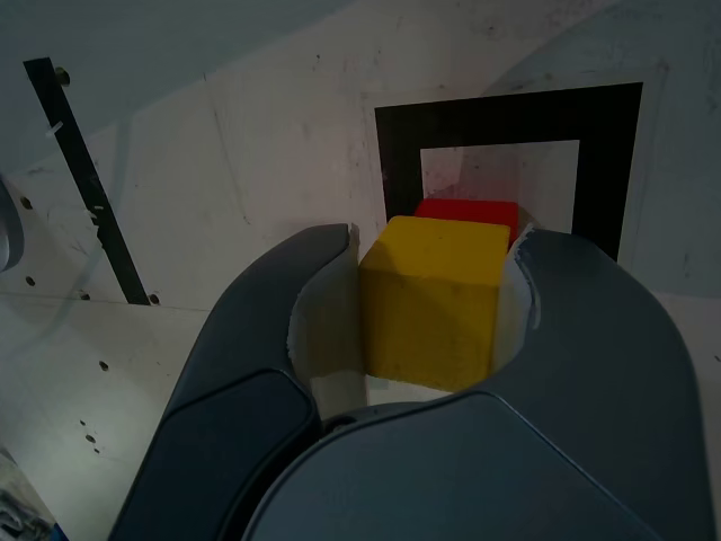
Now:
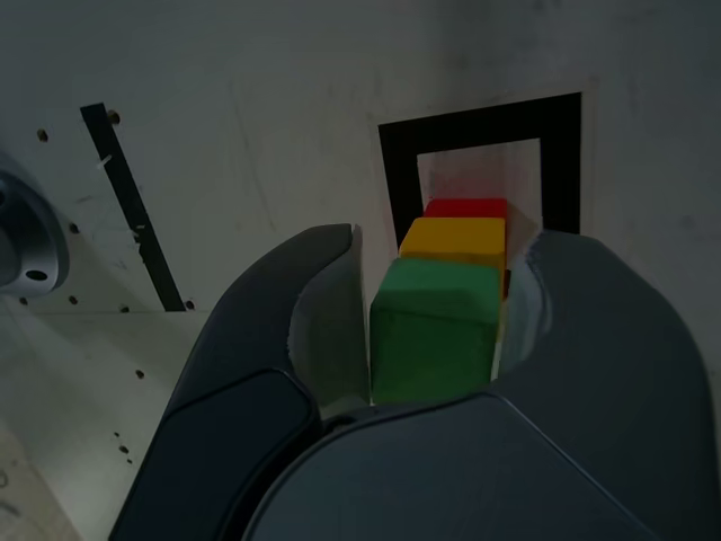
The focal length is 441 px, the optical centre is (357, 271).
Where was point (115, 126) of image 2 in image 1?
[65, 88]
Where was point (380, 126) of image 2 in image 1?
[377, 110]
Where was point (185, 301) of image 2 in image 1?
[149, 294]
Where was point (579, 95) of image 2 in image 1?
[640, 86]
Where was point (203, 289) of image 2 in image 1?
[170, 283]
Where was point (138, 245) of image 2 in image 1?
[96, 227]
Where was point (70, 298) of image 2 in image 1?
[27, 278]
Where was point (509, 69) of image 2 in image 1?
[550, 44]
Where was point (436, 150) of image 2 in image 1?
[445, 145]
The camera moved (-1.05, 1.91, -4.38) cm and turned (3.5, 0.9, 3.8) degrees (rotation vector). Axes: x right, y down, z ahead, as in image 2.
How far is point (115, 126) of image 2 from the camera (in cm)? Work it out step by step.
In image 1: (65, 88)
Lens distortion: small
Without the rotation = (65, 88) rotated by (-3.5, -0.9, -3.8) degrees = (51, 137)
Parallax in x = 51 − 115 = -64 px
Pixels from centre = 51 − 357 = -306 px
Depth = (focal length × move right − pixels from centre × move ahead) / parallax = (441 × (-1.05) − (-306) × (-4.38)) / (-64) = (-463.05 − 1340.28) / (-64) = -1803.33 / (-64) = 28.2 cm
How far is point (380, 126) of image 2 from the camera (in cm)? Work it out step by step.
In image 1: (377, 110)
Lens distortion: small
Without the rotation = (377, 110) rotated by (-3.5, -0.9, -3.8) degrees = (360, 139)
Parallax in x = 360 − 380 = -20 px
Pixels from centre = 360 − 357 = 3 px
Depth = (focal length × move right − pixels from centre × move ahead) / parallax = (441 × (-1.05) − 3 × (-4.38)) / (-20) = (-463.05 − (-13.14)) / (-20) = -449.91 / (-20) = 22.5 cm
